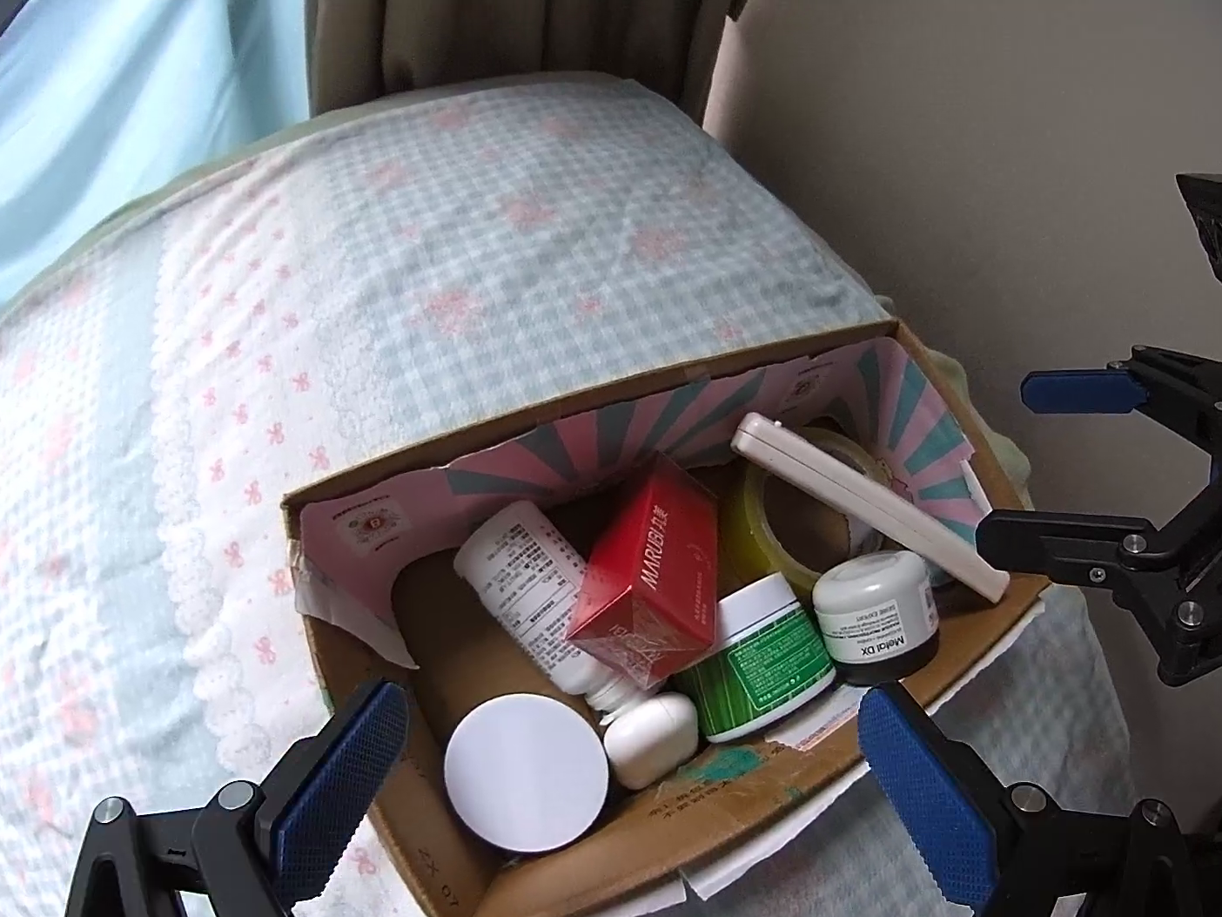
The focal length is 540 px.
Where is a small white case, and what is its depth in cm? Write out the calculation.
Pixel: (648, 741)
Edge pixels: (609, 760), (697, 716)
Size in pixels = sqrt((697 - 609)^2 + (760 - 716)^2) = 98 px
Physical size: about 4.1 cm
Depth = focal length * physical size / size in pixels = 540 * 4.1 / 98 = 22.6 cm
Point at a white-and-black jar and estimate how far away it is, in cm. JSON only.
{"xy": [875, 616], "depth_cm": 20.2}
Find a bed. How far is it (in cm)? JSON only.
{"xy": [198, 432], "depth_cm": 26.3}
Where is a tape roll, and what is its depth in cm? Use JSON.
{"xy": [765, 536], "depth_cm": 25.9}
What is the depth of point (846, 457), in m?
0.286
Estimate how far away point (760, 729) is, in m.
0.226
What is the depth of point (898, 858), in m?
0.237
